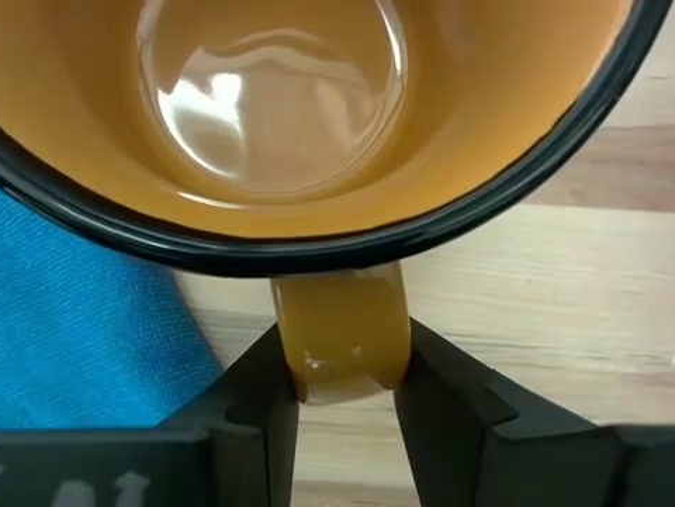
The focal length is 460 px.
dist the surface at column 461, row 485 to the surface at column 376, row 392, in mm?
My estimate is 24 mm.

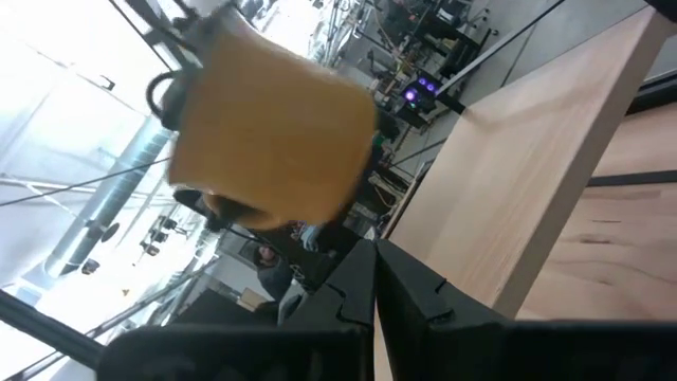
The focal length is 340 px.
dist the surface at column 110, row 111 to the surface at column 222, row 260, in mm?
My estimate is 2160 mm.

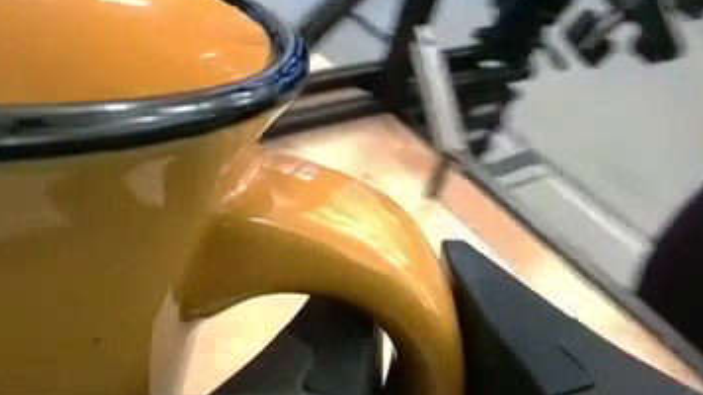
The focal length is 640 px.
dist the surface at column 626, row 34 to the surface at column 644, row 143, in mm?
My estimate is 2106 mm.

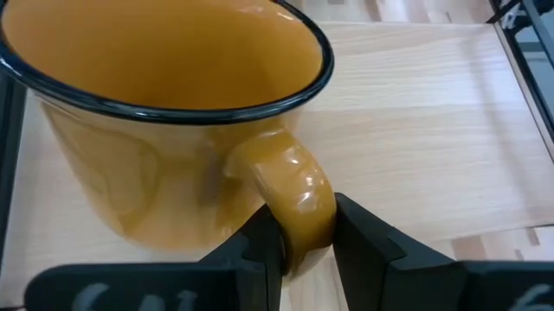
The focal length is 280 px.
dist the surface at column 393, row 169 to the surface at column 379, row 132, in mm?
My estimate is 31 mm.

